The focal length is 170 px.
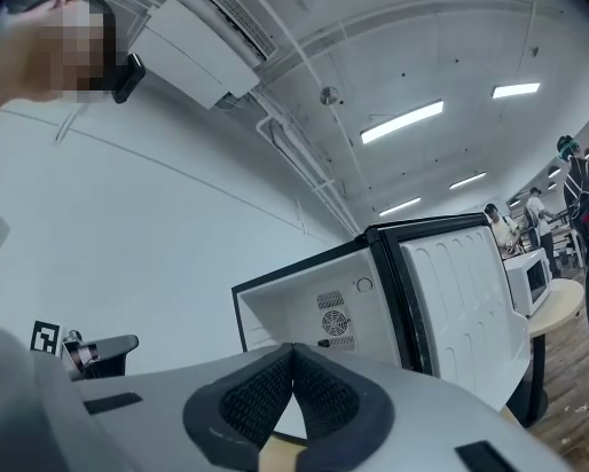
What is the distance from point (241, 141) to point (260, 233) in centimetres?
121.9

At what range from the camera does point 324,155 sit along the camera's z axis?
3315 millimetres

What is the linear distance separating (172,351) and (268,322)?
1.876 feet

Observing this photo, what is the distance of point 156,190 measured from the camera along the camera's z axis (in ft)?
2.802

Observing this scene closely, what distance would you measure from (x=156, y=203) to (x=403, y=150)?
4.523 meters

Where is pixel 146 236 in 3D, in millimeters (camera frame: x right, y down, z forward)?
(-757, -16, 726)

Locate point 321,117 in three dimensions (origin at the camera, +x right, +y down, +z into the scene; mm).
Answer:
(430, -1911, 2532)

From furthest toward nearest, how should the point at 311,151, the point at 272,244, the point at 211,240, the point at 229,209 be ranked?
the point at 311,151 → the point at 272,244 → the point at 229,209 → the point at 211,240

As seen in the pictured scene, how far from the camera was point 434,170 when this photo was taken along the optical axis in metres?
4.176

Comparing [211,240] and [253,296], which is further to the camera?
[211,240]

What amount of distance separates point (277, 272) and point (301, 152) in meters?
1.962

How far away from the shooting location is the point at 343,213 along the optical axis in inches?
148.02

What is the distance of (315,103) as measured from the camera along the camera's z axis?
229.1 cm

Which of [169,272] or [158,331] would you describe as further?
[169,272]

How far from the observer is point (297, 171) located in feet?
7.593

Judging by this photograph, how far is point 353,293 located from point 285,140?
6.267ft

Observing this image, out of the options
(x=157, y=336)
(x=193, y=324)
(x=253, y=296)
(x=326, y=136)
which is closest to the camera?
(x=253, y=296)

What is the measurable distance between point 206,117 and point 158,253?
1.585m

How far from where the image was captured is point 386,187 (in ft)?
15.811

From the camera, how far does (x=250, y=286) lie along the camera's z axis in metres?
0.445

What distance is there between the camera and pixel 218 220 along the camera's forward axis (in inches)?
48.01

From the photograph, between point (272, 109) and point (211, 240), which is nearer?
point (211, 240)

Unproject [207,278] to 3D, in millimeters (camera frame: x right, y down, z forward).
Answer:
(-528, 254, 963)
